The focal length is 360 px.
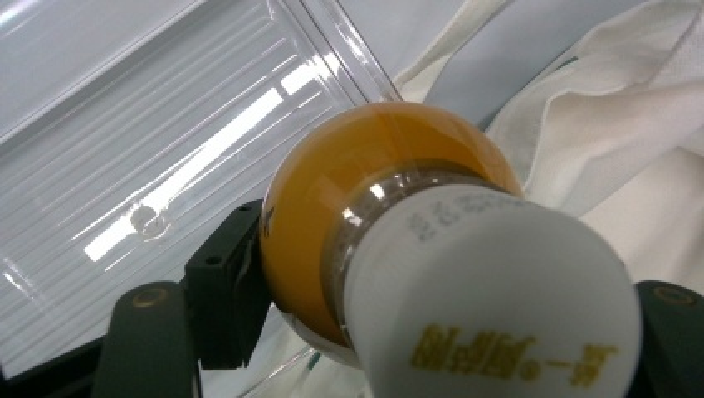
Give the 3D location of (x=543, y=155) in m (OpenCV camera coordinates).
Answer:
(0.077, -0.017, 0.143)

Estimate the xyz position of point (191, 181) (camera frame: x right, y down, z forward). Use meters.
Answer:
(-0.085, -0.009, 0.192)

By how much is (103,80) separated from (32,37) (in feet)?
0.118

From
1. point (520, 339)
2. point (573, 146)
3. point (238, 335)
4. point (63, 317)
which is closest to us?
point (520, 339)

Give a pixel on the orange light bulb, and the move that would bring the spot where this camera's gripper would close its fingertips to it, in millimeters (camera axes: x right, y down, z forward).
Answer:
(464,281), offset (5, 5, -62)

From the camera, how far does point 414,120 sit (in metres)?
0.089

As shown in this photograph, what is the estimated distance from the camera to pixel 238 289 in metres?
0.084

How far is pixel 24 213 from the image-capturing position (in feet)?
0.608

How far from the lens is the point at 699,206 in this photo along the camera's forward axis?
22.8cm

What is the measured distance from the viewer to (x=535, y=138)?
0.128m

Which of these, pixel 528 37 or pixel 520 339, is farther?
pixel 528 37

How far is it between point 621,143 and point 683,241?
5.81 inches

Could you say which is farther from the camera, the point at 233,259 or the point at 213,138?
the point at 213,138

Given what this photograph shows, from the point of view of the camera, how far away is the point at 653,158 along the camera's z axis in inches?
5.79

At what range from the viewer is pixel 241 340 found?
85 millimetres

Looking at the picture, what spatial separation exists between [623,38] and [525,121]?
92mm

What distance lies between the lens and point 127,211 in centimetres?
19.1

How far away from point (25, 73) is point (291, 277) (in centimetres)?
18.8
